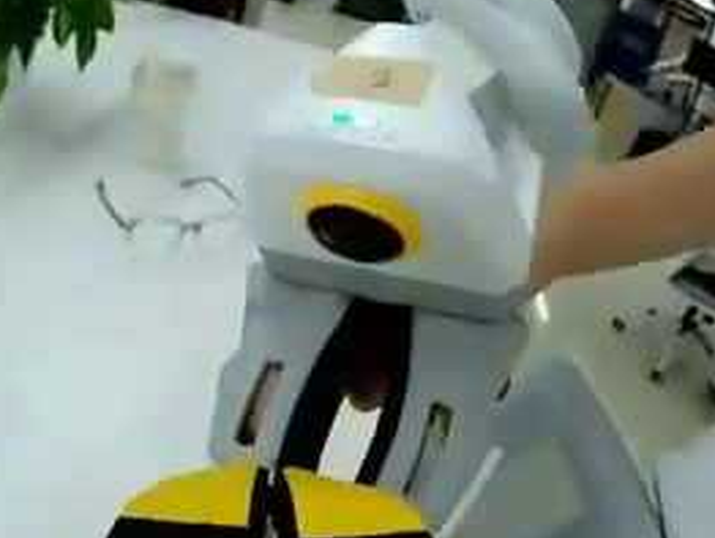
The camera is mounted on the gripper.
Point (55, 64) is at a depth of 89.6 cm.
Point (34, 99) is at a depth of 74.8 cm.
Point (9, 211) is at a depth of 51.4 cm.
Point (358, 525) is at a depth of 9.0 cm.
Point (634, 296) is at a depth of 275.7 cm.
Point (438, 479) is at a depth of 14.5 cm.
